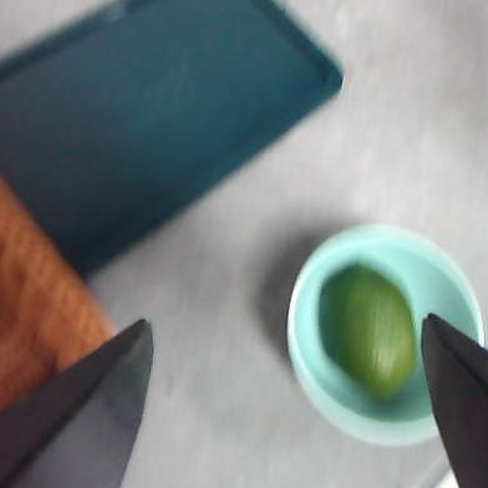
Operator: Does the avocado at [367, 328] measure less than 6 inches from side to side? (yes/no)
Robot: yes
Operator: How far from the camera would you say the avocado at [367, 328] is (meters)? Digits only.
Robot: 0.349
